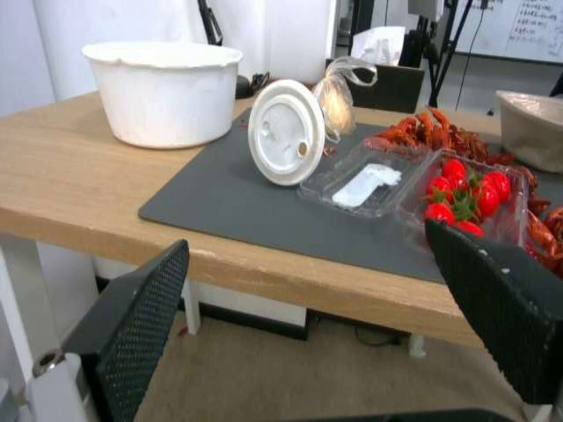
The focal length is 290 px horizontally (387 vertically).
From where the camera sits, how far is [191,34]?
83.2 centimetres

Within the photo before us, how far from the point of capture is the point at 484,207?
0.297 meters

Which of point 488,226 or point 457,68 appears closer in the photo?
point 488,226

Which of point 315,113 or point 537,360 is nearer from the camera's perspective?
point 537,360

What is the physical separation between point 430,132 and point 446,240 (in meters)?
0.398

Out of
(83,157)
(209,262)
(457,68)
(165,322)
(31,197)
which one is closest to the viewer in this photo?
(165,322)

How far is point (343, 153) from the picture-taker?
44.5cm

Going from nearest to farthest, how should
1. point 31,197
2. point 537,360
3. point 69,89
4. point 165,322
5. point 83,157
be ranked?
point 537,360, point 165,322, point 31,197, point 83,157, point 69,89

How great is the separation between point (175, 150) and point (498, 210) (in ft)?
1.348

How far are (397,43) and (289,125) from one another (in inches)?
20.90

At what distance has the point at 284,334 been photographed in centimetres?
120.3

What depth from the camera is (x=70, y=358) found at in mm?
64

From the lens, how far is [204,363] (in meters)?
1.078

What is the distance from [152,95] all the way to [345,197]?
0.864 ft

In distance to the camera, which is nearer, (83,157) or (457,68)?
(83,157)

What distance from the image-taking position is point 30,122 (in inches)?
18.30

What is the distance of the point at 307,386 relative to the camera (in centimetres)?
104.4

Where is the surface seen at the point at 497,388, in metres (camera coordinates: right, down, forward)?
(0.840, 0.510, 1.100)

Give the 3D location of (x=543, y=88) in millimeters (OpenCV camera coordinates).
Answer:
(2261, -804, 2442)

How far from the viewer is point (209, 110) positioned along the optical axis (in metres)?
0.413

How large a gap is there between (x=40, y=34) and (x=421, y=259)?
109.5 centimetres

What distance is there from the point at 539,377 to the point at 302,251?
18.8cm

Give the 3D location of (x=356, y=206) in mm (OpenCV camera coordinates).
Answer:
(82, -5, 308)
